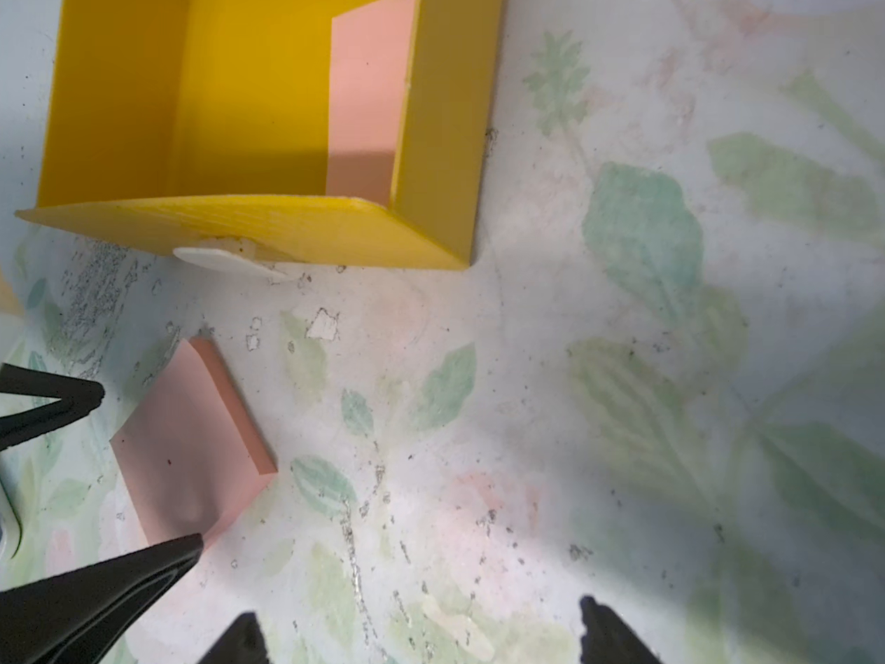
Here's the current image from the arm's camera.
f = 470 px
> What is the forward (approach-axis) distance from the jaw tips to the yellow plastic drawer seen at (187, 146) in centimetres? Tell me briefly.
Looks like 20.8 centimetres.
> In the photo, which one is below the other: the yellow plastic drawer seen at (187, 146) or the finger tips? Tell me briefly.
The finger tips appear below the yellow plastic drawer seen at (187, 146) in the photo.
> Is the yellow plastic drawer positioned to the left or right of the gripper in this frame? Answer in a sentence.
That's left.
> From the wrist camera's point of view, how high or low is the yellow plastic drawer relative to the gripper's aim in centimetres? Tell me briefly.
7.0 centimetres up in the wrist view.
